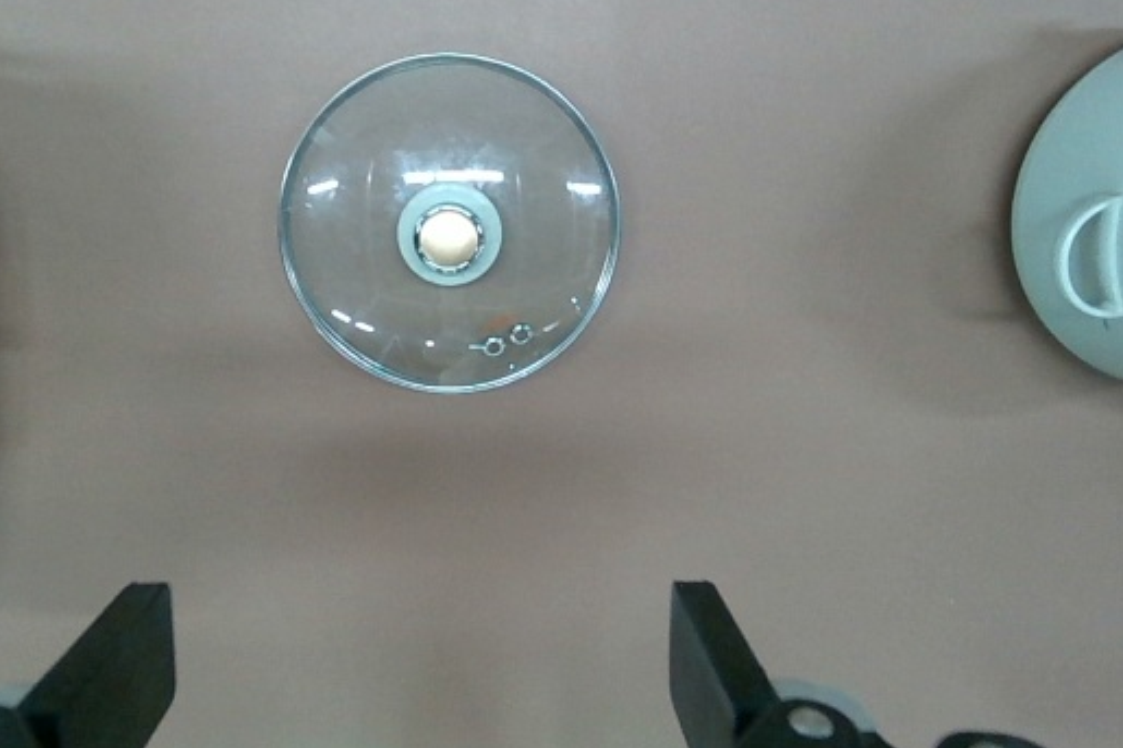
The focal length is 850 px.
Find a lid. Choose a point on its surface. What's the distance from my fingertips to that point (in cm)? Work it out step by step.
Where the fingertips would meet: at (424, 601), depth ≈ 16.4 cm
Lid: at (450, 225), depth ≈ 57.9 cm
Forward = object depth - fingertip depth = 57.9 - 16.4 = 41.5 cm
Right of the fingertips ≈ -0.8 cm
Down from the fingertips ≈ -10.1 cm
Distance = √(forward² + right² + down²) = √(41.5² + (-0.8)² + (-10.1)²) = 42.7 cm
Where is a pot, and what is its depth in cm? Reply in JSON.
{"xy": [1097, 247], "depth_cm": 49.6}
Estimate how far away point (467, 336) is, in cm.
61.3
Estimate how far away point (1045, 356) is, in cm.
61.6
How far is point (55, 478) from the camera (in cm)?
63.1
